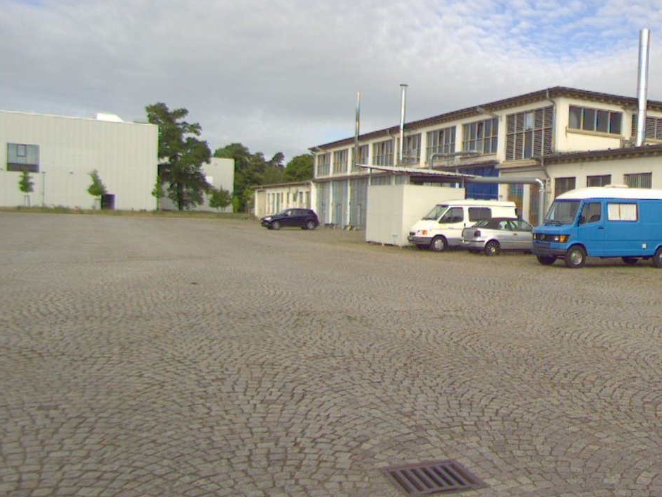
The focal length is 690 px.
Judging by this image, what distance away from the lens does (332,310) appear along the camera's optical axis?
10.0 metres

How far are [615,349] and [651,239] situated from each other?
1447 cm

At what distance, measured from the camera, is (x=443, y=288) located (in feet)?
41.1

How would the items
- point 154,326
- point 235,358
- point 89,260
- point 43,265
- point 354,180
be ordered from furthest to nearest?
point 354,180, point 89,260, point 43,265, point 154,326, point 235,358

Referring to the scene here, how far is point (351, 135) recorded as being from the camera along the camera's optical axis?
58639mm

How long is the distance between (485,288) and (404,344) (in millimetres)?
5289

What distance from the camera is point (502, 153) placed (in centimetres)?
3584

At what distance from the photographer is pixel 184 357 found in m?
7.26

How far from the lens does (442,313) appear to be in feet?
33.1

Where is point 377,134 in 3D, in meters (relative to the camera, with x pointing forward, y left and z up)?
(53.22, -3.63, 8.36)

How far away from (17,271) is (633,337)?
10.7m

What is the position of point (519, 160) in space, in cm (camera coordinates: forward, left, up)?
(3427, -952, 432)

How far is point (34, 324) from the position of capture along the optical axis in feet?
28.8

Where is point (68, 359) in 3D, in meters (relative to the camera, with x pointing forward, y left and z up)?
(7.22, 2.41, -1.01)

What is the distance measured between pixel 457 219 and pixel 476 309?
58.6 ft

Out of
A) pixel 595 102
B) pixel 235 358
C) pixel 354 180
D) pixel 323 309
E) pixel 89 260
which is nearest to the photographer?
pixel 235 358

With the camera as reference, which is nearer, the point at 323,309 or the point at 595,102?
the point at 323,309

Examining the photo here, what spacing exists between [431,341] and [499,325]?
1504mm

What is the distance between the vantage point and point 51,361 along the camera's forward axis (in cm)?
723

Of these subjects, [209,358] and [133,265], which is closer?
[209,358]

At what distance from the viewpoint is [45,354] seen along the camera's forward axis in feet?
24.4

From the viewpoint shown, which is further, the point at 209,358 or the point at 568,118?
the point at 568,118

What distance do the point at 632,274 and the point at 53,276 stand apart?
12170 millimetres
